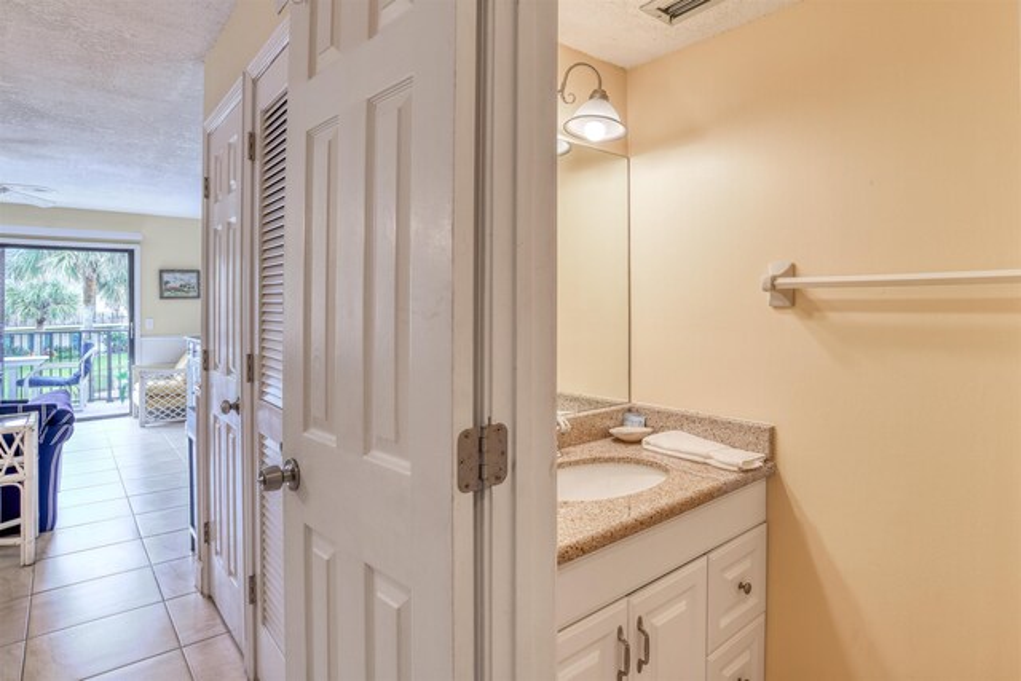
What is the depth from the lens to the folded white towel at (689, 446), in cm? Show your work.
Edge pixels: (645, 437), (719, 451)
Actual size across the view ≈ 25.0 cm
Size in pixels = √((719 − 645)² + (451 − 437)²) = 75 px
Focal length ≈ 560 px
Distance from the camera = focal length × actual size / size in pixels = 560 × 25.0 / 75 = 186.7 cm
